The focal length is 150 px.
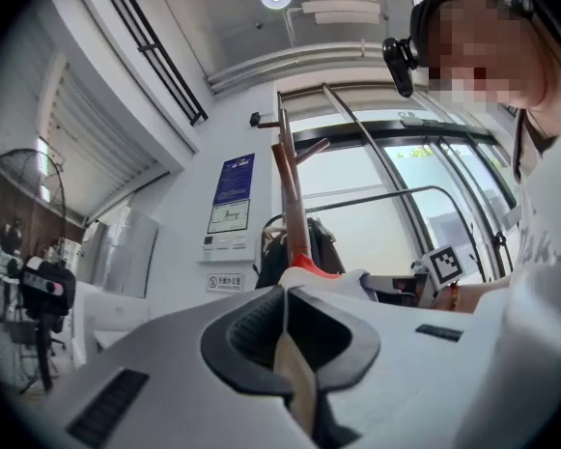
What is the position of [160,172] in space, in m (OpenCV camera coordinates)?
(-1.538, -0.640, 1.496)

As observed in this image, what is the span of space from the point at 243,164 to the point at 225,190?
25.9cm

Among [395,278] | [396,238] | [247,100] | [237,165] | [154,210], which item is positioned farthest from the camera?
[247,100]

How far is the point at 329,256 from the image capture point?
40.3cm

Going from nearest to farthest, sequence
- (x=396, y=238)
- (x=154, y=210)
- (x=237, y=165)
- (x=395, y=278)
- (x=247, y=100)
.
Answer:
(x=395, y=278) < (x=396, y=238) < (x=237, y=165) < (x=154, y=210) < (x=247, y=100)

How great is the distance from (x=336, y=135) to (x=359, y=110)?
120.5cm

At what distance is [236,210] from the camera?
906mm

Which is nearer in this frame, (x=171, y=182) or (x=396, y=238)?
(x=396, y=238)

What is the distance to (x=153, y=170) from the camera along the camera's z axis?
1.553 meters

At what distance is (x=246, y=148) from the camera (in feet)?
3.849

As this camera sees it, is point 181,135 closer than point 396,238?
No

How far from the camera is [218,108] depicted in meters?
2.013

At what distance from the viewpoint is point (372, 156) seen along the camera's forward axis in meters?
1.176

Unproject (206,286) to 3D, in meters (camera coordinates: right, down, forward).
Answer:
(-0.439, 0.371, 0.787)

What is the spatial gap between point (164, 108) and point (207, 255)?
1515 mm

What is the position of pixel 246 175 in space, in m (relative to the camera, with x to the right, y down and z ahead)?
(-0.248, -0.357, 1.011)

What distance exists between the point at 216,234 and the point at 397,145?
1.899 m

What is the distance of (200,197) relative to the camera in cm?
107.8

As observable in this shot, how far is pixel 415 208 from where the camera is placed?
2.839ft

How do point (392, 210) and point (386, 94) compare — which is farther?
point (386, 94)

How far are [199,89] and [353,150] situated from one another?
2867 millimetres

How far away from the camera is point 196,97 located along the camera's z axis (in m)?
1.769

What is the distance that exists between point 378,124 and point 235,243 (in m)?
1.895
